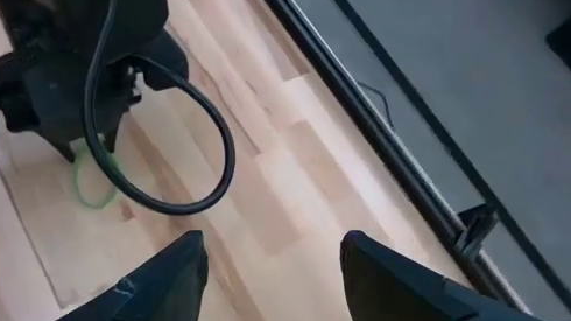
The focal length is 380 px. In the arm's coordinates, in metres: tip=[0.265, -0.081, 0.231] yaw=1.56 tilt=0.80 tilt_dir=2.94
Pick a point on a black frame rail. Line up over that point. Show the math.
Black frame rail: at (462, 229)
Where the gripper would land: (202, 320)
Offset right in the picture ≈ 0.277 m
Offset up in the picture ≈ 0.098 m
Picture right, in the arm's axes = (cos(yaw), sin(yaw)) = (cos(1.56), sin(1.56)) = (0.011, 1.000)
Picture up, in the arm's axes = (-sin(yaw), cos(yaw)) = (-1.000, 0.011)
Move = offset right × picture right + offset up × picture up = 0.277 × (0.011, 1.000) + 0.098 × (-1.000, 0.011) = (-0.095, 0.278) m
Target = tip + move = (0.265, -0.081) + (-0.095, 0.278) = (0.170, 0.197) m
Distance to move = √((-0.095)² + 0.278²) = 0.294 m
Lined up before the move (within 0.02 m)? 0.294 ≥ 0.02, so no
